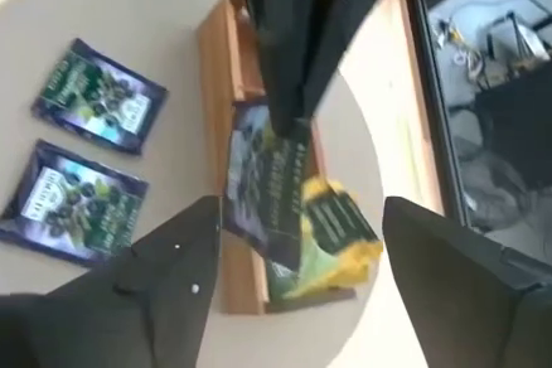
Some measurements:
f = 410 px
required jaw opening for the dark tea packet located at (68, 216) ... 7 centimetres
